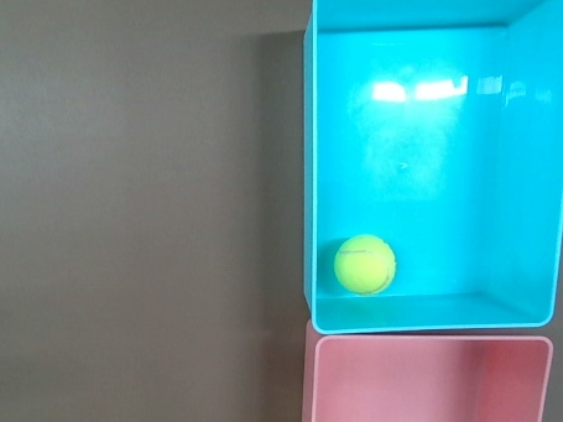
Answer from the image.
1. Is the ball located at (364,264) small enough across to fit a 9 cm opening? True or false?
true
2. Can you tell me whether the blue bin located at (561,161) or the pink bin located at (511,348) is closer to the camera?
The closer one is the blue bin.
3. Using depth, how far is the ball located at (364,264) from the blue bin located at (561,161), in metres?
roughly 0.202 m
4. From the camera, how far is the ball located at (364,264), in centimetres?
Estimated at 50.4 cm.
